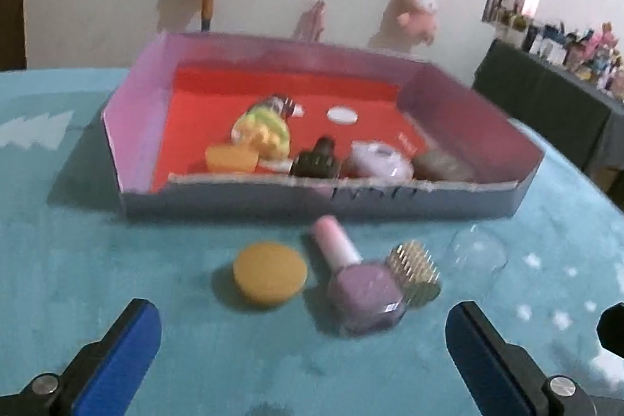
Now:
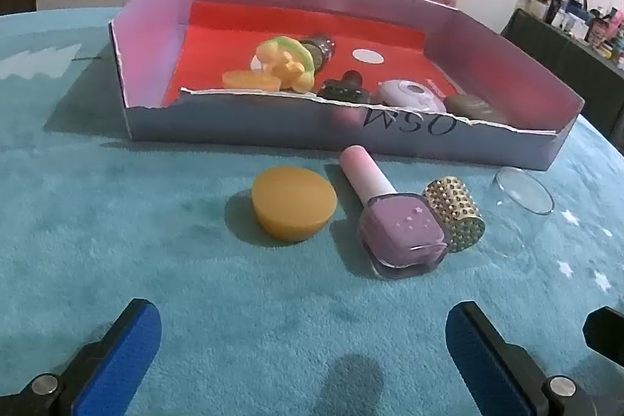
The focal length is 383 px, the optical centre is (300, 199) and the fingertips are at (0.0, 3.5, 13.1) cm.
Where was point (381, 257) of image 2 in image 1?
[346, 320]
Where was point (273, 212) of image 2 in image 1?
[253, 283]
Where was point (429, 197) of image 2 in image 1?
[390, 263]
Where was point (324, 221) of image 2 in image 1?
[297, 289]
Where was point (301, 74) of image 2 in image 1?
[277, 146]
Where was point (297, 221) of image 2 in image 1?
[273, 291]
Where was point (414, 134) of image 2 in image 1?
[379, 201]
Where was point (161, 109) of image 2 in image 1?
[152, 193]
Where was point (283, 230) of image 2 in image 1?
[262, 298]
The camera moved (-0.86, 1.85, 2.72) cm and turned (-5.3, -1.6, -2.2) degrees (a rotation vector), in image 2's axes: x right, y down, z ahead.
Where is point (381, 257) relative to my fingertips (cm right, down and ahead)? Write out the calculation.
Match in image 1: (346, 320)
Lens distortion: small
With the camera's turn undone = (346, 320) rotated by (5.3, 1.6, 2.2) degrees = (352, 284)
Parallax in x = 352 − 381 = -29 px
Pixels from centre = 352 − 300 = 52 px
Depth = (focal length × move right − pixels from centre × move ahead) ÷ parallax = (383 × (-0.86) − 52 × 2.72) ÷ (-29) = (-329.38 − 141.44) ÷ (-29) = -470.82 ÷ (-29) = 16.2 cm
Right of the camera = (x − centre x) × depth ÷ focal length = (381 − 300) × 16.2 ÷ 383 = 3.4 cm
Down from the camera = (y − centre y) × depth ÷ focal length = (257 − 199) × 16.2 ÷ 383 = 2.5 cm
From the fingertips = (right, down, depth) − fingertips = (3.4, 2.5, 16.2) − (0.0, 3.5, 13.1) = (3.4, -1.0, 3.1) cm
Would the fingertips close on that exact spot? no
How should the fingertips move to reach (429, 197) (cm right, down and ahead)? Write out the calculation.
Match in image 1: (390, 263)
Lens distortion: small
With the camera's turn undone = (390, 263) rotated by (5.3, 1.6, 2.2) degrees = (398, 231)
Parallax in y = 231 − 197 = 34 px
Pixels from centre = 231 − 199 = 32 px
Depth = (focal length × move down − pixels from centre × move ahead) ÷ parallax = (383 × 1.85 − 32 × 2.72) ÷ 34 = (708.55 − 87.04) ÷ 34 = 621.51 ÷ 34 = 18.3 cm
Right of the camera ≈ 6.4 cm
Down from the camera ≈ -0.1 cm
From the fingertips = (right, down, depth) − fingertips = (6.4, -0.1, 18.3) − (0.0, 3.5, 13.1) = (6.4, -3.6, 5.2) cm
Would the fingertips close on that exact spot? no
